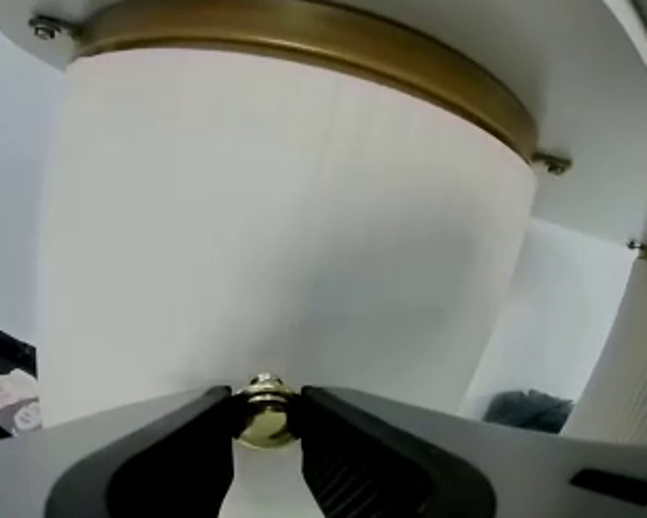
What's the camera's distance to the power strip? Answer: I don't see the power strip anywhere in the frame.
